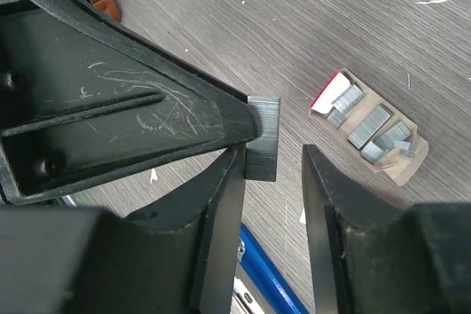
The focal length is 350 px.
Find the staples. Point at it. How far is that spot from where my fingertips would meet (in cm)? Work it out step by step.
Where the fingertips would meet: at (273, 151), depth ≈ 14.9 cm
Staples: at (263, 137), depth ≈ 13.7 cm
Ahead = object depth - fingertip depth = 13.7 - 14.9 = -1.2 cm
Right of the fingertips ≈ -0.3 cm
Down from the fingertips ≈ -0.7 cm
Straight-line distance = sqrt(ahead^2 + right^2 + down^2) = sqrt((-1.2)^2 + (-0.3)^2 + (-0.7)^2) = 1.4 cm
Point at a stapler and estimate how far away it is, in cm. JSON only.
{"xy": [266, 275], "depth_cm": 28.0}
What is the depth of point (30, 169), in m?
0.11
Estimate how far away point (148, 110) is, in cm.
12.1
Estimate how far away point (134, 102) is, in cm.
11.8
